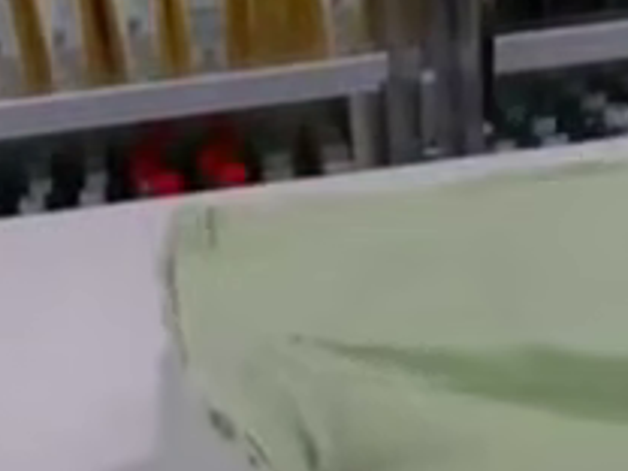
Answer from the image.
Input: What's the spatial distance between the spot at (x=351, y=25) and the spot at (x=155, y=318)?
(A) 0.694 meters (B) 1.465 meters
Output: A
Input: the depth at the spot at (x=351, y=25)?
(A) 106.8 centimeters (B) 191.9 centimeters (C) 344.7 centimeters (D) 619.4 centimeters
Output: A
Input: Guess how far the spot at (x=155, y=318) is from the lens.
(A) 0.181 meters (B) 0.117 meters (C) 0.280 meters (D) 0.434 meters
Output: D
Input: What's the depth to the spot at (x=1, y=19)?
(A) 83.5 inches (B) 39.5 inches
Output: B
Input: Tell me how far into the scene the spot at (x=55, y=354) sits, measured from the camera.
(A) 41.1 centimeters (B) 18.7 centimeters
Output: A
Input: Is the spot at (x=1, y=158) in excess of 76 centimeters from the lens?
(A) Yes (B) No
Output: A
